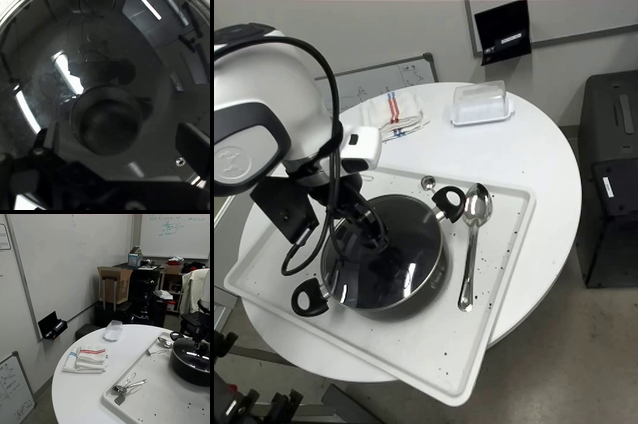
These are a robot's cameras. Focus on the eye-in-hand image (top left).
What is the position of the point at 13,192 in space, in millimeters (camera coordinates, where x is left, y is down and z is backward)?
(46, 44, -104)

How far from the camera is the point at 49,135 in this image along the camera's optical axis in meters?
0.131

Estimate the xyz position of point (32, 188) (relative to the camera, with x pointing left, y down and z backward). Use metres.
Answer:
(0.039, 0.045, -0.110)

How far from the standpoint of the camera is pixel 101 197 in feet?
0.258

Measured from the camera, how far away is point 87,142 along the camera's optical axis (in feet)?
0.486

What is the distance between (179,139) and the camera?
0.165 meters

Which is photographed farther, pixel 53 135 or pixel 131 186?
pixel 53 135

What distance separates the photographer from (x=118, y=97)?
0.504 ft

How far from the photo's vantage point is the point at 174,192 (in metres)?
0.095

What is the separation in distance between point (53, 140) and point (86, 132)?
0.026 m

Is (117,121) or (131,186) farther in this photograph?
(117,121)

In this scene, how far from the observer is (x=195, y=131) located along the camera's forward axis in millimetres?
150

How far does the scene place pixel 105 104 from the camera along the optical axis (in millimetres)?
146

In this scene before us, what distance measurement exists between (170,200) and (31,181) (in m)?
0.067

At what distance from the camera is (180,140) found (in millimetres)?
164

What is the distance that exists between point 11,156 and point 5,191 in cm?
2.5

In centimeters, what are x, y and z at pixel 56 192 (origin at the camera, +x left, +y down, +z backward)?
(2.2, 3.9, -9.5)

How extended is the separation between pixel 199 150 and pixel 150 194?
0.063 metres

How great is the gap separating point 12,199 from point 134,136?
8.7 centimetres
